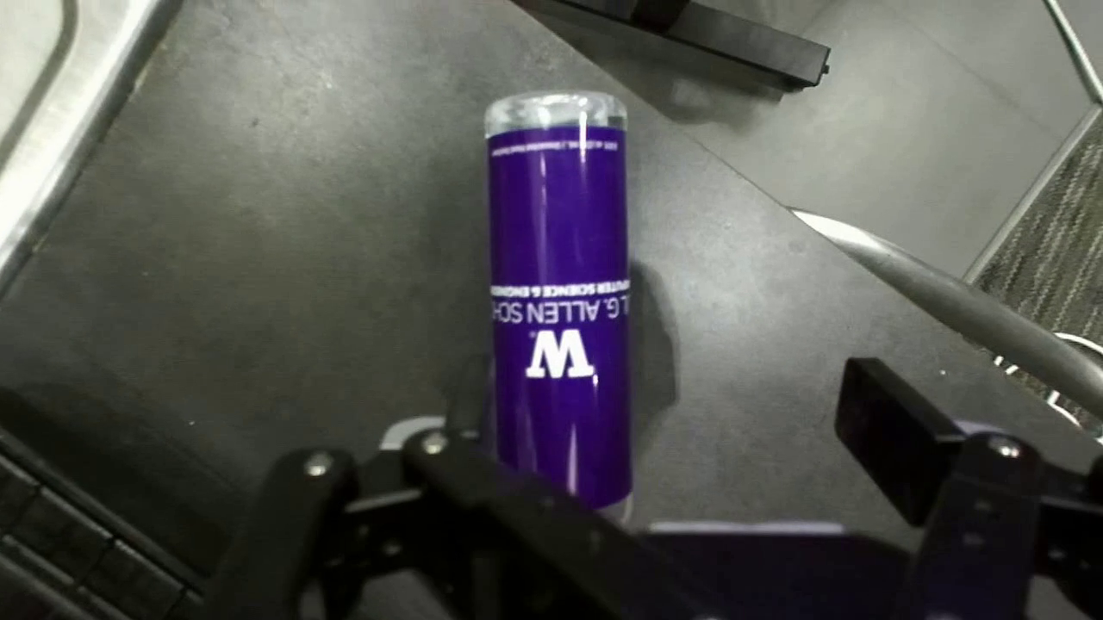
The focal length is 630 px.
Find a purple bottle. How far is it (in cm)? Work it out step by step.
Pixel: (560, 302)
Endpoints: (491, 303), (629, 299)
Apparent span = √((629 - 491)² + (303 - 299)²) = 138 px
Actual span ≈ 4.4 cm
Depth = focal length · actual span / apparent span = 630 · 4.4 / 138 = 20.1 cm
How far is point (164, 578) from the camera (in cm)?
20.0
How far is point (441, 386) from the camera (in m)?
0.244
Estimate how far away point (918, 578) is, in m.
0.075
